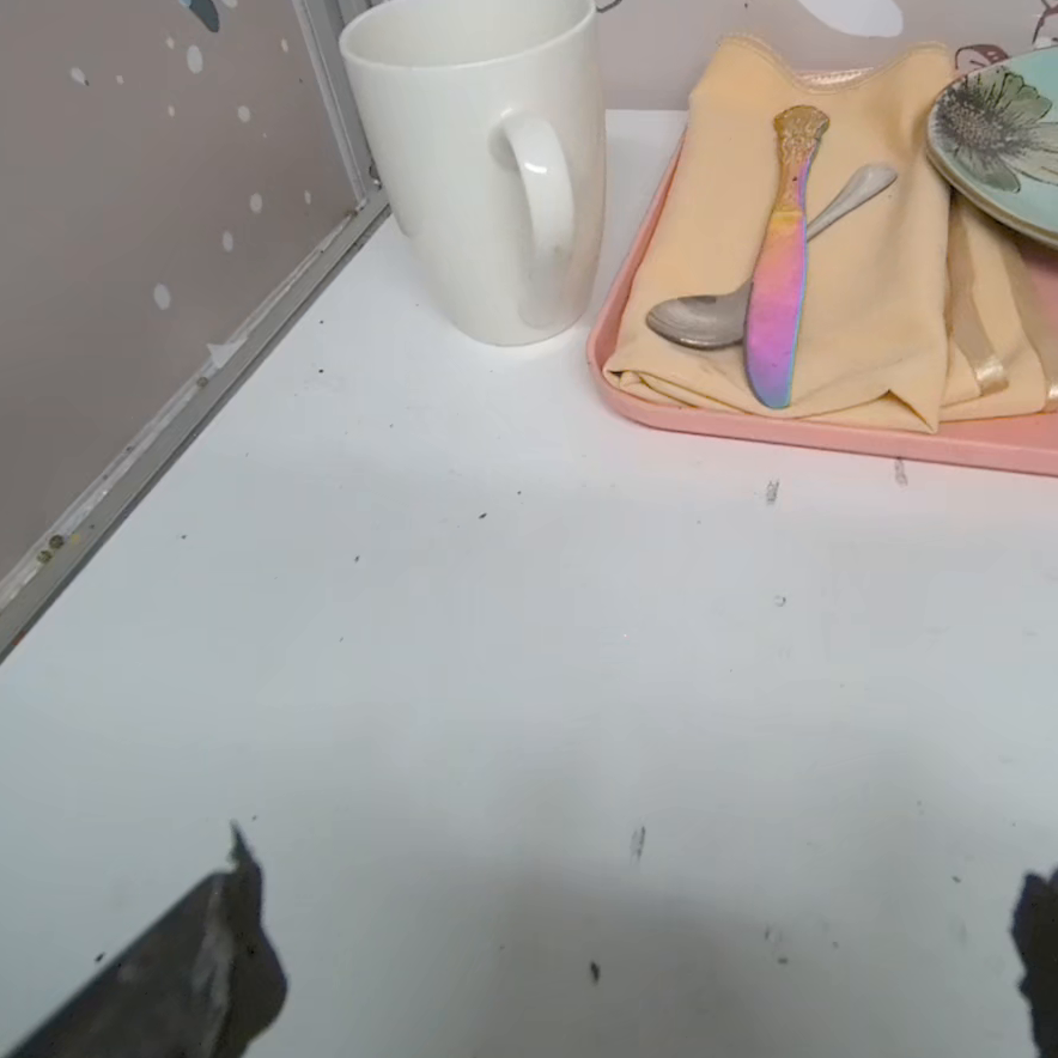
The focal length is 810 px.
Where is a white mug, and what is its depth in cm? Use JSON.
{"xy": [508, 61], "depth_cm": 22.7}
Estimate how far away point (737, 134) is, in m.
0.378
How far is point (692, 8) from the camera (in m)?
0.435
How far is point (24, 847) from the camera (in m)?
0.187
